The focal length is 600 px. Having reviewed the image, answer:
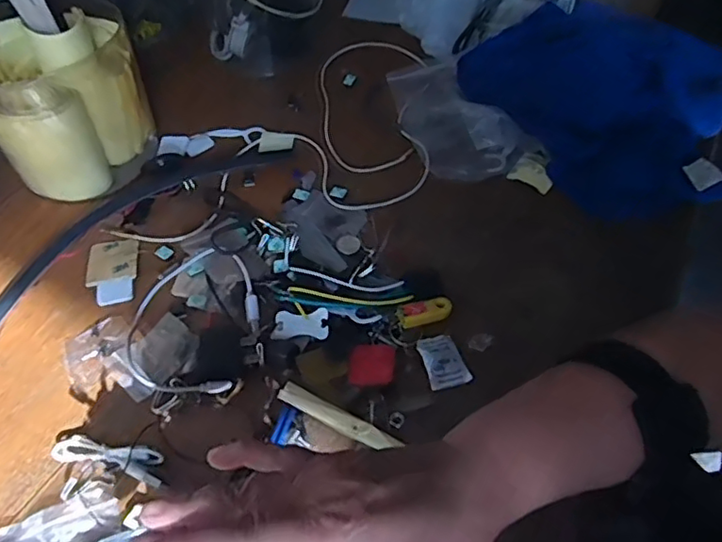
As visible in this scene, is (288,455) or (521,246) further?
(521,246)

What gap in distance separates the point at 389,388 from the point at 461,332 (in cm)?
6.8

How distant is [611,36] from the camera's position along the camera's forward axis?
0.55 meters

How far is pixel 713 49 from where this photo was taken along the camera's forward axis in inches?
21.31

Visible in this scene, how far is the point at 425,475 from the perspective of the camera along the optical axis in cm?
25.7

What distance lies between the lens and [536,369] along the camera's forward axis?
40.8 cm

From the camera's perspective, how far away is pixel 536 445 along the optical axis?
0.921 feet

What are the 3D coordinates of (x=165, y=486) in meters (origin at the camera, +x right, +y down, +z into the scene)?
(-0.117, 0.129, 0.368)

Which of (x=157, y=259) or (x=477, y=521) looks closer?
(x=477, y=521)

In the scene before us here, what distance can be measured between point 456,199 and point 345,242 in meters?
0.10

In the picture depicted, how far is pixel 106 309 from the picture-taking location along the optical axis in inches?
17.56

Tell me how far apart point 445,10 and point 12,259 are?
1.468 feet

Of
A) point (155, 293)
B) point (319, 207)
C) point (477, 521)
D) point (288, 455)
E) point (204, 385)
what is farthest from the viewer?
point (319, 207)

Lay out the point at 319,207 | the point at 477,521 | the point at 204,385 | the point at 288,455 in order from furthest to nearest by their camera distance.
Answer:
the point at 319,207 > the point at 204,385 > the point at 288,455 > the point at 477,521

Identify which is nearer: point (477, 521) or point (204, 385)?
point (477, 521)

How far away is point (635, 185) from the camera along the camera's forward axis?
1.556 ft

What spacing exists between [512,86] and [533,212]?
118 millimetres

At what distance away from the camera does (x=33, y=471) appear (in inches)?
14.97

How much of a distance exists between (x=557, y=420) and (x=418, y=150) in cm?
30.0

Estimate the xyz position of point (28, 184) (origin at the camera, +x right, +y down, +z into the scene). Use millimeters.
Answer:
(-283, -74, 511)

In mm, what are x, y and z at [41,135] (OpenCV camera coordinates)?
(-246, -105, 460)

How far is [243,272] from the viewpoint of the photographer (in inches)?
17.36

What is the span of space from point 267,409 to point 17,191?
30.3cm
